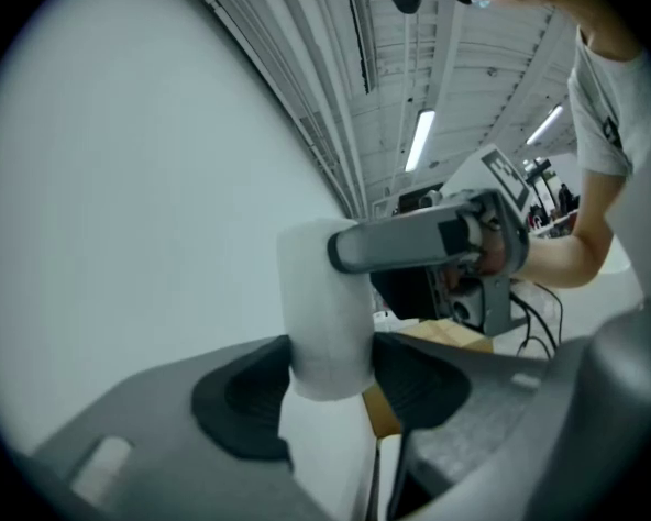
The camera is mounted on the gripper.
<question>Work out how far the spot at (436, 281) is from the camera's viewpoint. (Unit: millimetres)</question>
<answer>145 millimetres</answer>
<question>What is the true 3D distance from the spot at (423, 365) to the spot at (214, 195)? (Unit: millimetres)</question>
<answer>453 millimetres</answer>
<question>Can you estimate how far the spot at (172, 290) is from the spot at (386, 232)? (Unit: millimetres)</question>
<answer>283 millimetres</answer>
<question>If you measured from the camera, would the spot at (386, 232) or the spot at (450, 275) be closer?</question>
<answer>The spot at (386, 232)</answer>
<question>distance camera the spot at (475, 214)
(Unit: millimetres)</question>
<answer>91 millimetres</answer>
